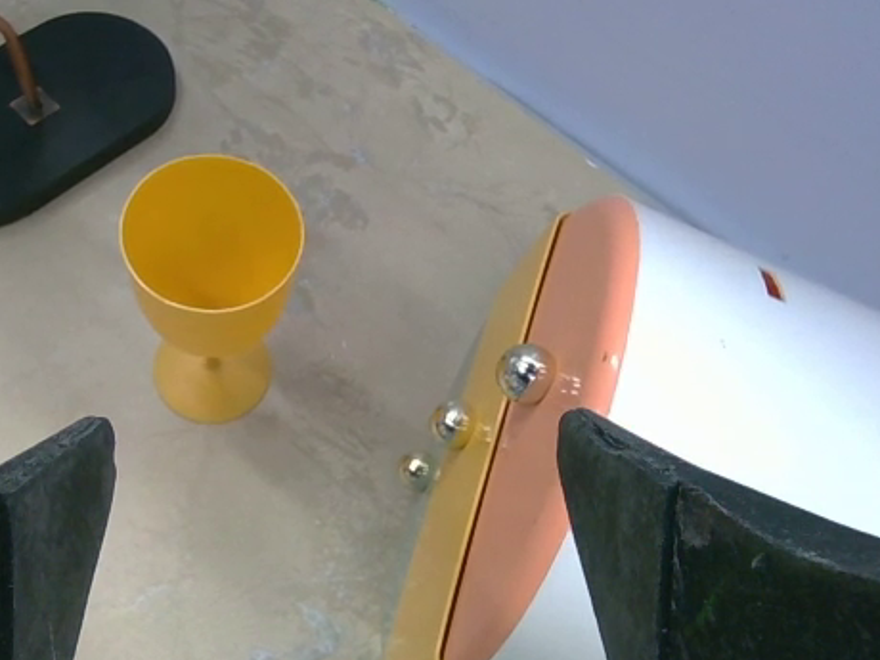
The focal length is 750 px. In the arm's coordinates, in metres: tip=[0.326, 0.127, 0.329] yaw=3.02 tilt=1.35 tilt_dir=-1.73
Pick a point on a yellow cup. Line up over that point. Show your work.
Yellow cup: at (213, 226)
Where the gripper would land: (246, 608)
Offset right in the image ≈ -0.031 m
Offset up in the image ≈ 0.172 m
Image right, in the arm's axes = (cos(yaw), sin(yaw)) = (cos(3.02), sin(3.02)) = (-0.993, 0.121)
Image up, in the arm's axes = (-sin(yaw), cos(yaw)) = (-0.121, -0.993)
Move = offset right × image right + offset up × image up = -0.031 × (-0.993, 0.121) + 0.172 × (-0.121, -0.993) = (0.010, -0.175) m
Target = tip + move = (0.326, 0.127) + (0.010, -0.175) = (0.336, -0.048) m
Distance to move = √(0.010² + (-0.175)²) = 0.175 m
Lined up before the move (within 0.02 m)? 0.175 ≥ 0.02, so no
